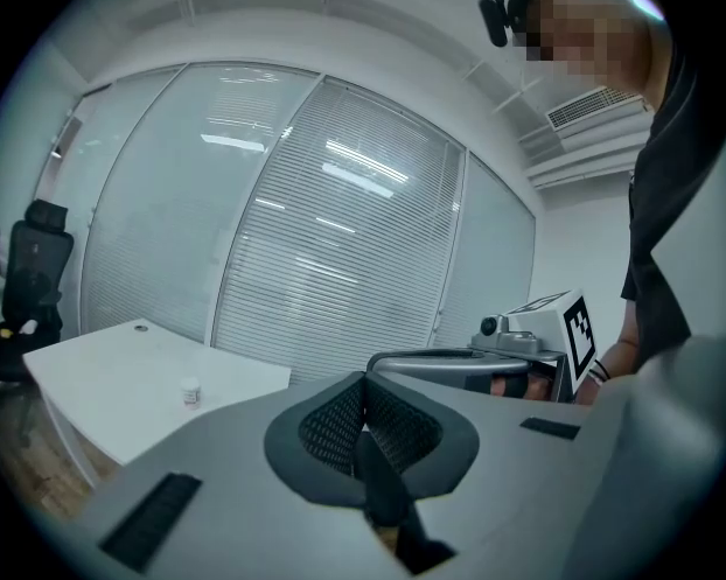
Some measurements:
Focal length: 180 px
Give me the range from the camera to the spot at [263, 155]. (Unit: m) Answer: 0.614 meters
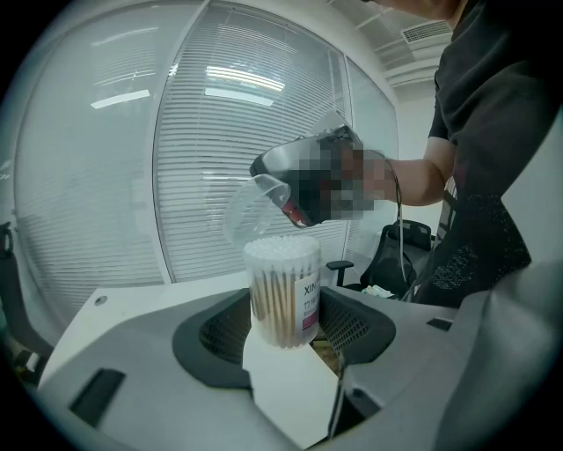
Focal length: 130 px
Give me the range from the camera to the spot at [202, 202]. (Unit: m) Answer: 0.461 meters
